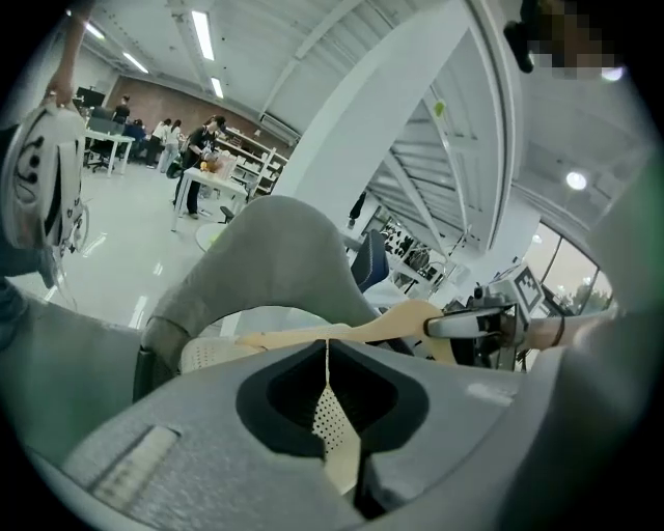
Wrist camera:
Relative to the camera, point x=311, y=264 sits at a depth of 402 millimeters.
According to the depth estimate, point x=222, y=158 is 1559 millimeters from the camera.
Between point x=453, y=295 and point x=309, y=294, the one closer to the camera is point x=309, y=294.
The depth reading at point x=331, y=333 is 189 millimeters.
